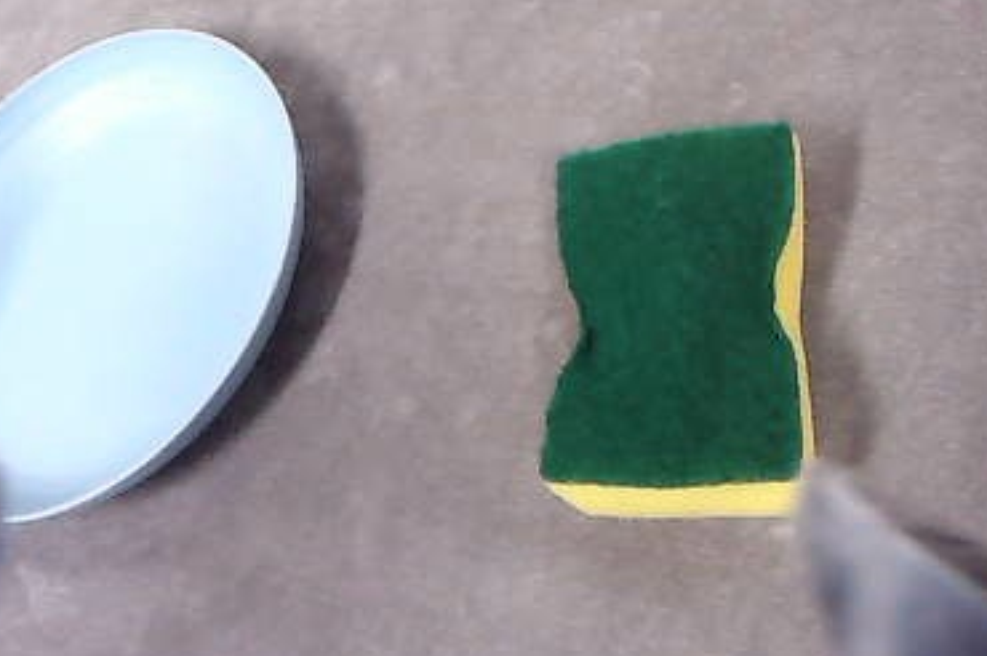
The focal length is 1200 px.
Q1. gripper aperture needed for the sponge at (x=678, y=414)? [centimetres] Round it. Format: JSON
A1. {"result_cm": 6}

Q2. Give the 3D distance separating the sponge at (x=678, y=414) and the plate at (x=92, y=268). [centimetres] Round it. Format: JSON
A2. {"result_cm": 26}

Q3. What's the overall length of the sponge at (x=678, y=414)? [centimetres] Round it. Format: JSON
A3. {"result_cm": 10}

